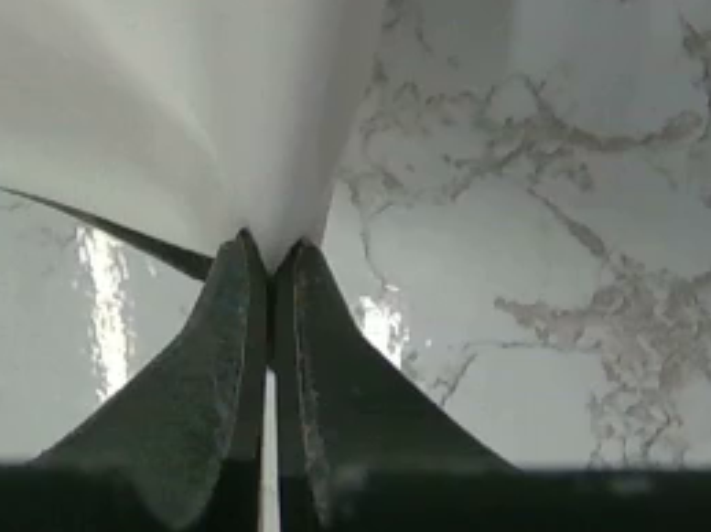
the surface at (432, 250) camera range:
0.173 m
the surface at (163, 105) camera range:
0.174 m
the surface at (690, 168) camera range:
0.149 m
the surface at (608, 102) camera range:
0.148 m
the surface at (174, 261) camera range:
0.196 m
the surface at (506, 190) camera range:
0.161 m
